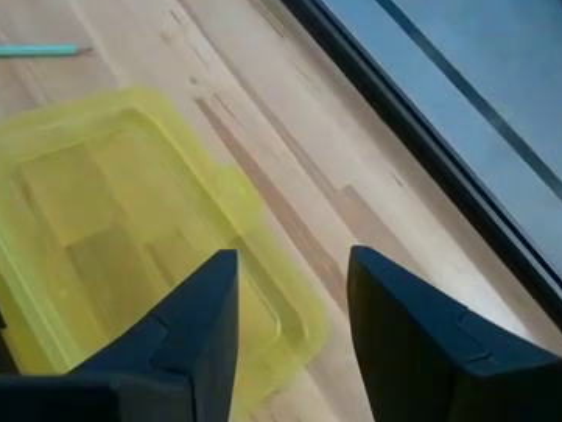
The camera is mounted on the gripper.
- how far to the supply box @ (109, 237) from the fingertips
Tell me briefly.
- Approximately 222 millimetres.
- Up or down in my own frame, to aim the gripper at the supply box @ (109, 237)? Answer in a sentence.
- You'd move down.
